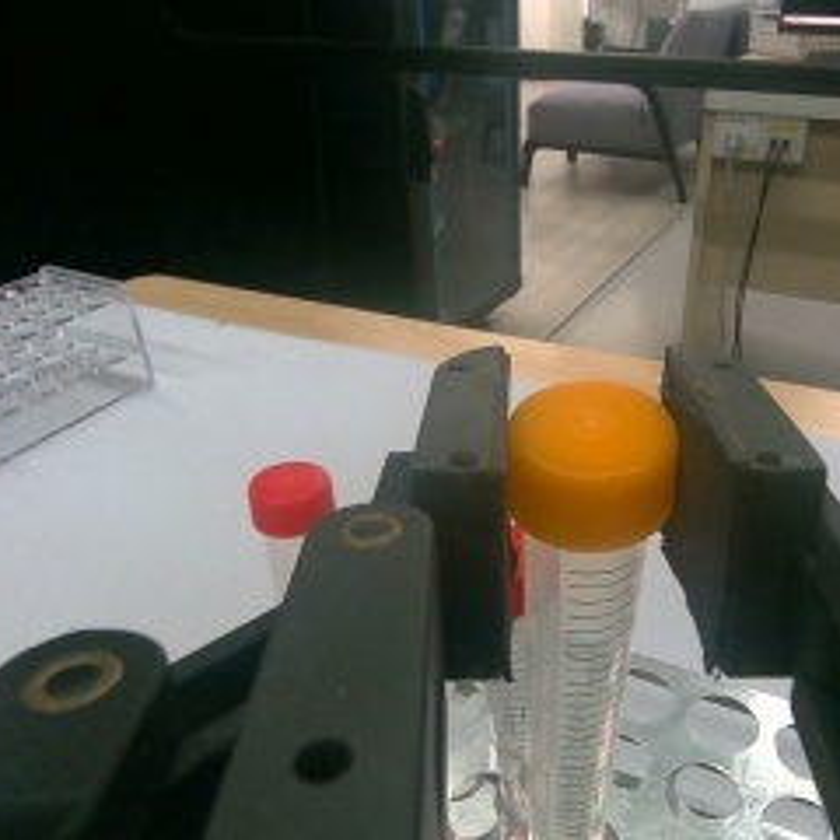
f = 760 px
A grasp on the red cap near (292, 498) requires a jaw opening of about 0.8 inches.
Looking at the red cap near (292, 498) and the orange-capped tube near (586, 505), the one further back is the red cap.
